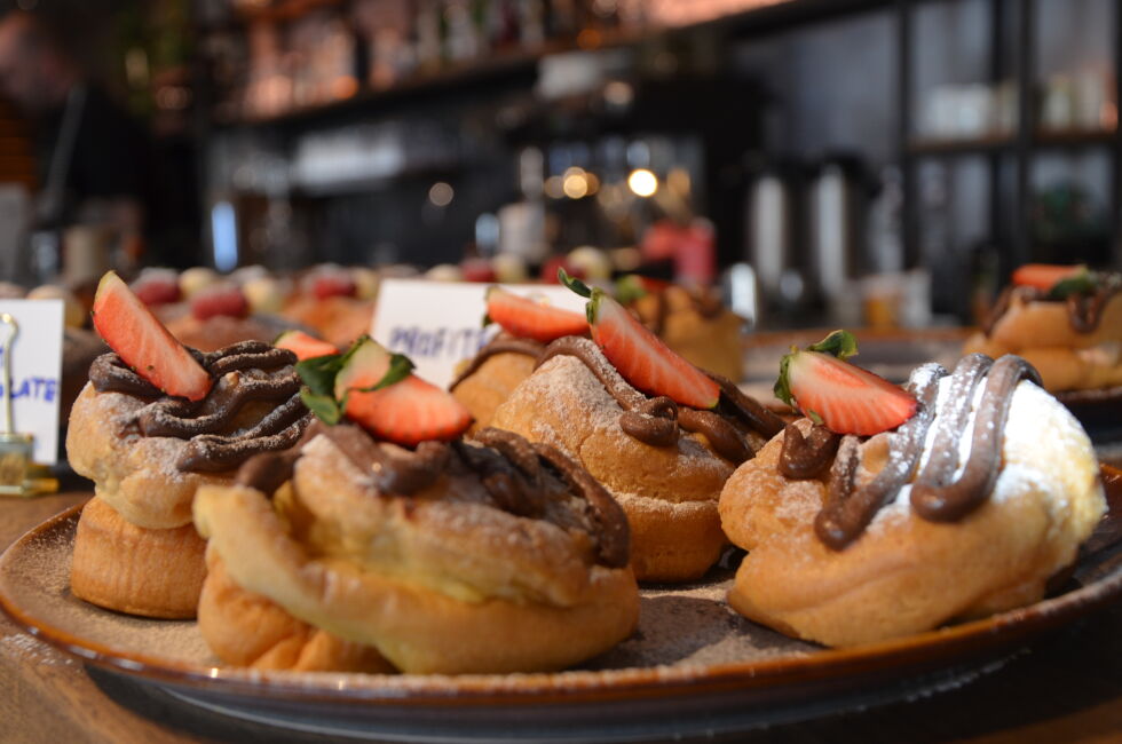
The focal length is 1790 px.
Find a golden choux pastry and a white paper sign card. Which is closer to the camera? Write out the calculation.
Golden choux pastry: at (428, 552), depth ≈ 33.7 cm
White paper sign card: at (445, 321), depth ≈ 63.3 cm
Depths: 33.7 < 63.3
Closer: golden choux pastry
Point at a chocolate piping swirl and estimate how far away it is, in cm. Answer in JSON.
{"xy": [490, 464], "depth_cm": 36.2}
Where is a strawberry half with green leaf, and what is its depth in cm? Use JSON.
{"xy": [381, 396], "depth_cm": 35.7}
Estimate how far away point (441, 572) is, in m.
0.340
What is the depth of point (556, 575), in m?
0.345
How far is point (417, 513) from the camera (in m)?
0.340
